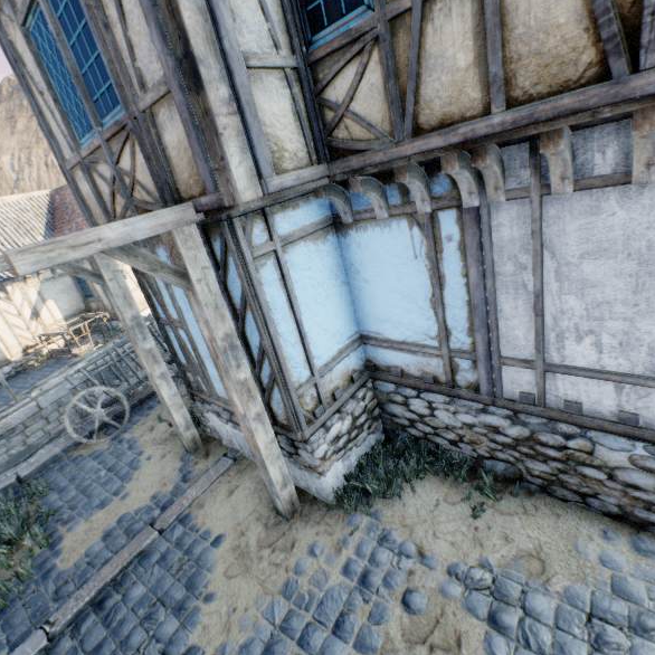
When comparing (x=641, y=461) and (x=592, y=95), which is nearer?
(x=592, y=95)

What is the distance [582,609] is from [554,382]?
2.00 m

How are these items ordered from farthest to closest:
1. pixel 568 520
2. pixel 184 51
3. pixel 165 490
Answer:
pixel 165 490 → pixel 568 520 → pixel 184 51

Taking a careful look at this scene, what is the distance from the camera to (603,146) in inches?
109

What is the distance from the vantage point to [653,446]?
3470 mm

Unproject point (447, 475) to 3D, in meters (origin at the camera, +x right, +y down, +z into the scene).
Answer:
(1.58, 1.96, 4.86)

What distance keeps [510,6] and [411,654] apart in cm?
510

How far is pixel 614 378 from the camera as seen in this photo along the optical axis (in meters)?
3.45

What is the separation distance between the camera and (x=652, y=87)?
6.68 ft

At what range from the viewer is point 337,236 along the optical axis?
477 centimetres

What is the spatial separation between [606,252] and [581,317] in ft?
2.13

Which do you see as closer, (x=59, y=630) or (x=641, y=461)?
(x=641, y=461)

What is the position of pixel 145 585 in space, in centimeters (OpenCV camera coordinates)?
(-227, 319, 448)

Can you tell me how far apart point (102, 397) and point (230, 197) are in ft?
24.3

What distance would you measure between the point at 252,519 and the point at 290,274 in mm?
3420

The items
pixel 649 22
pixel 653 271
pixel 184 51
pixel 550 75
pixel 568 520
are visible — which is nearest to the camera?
pixel 649 22

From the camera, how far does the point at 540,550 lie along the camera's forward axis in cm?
383

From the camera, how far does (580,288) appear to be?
3.30 m

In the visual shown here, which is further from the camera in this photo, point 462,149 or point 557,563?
point 557,563

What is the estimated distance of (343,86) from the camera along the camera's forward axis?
10.4ft

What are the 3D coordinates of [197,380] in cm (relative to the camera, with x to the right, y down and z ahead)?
(-224, 90, 609)

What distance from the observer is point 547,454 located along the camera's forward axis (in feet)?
13.4

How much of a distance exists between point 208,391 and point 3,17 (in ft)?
18.2
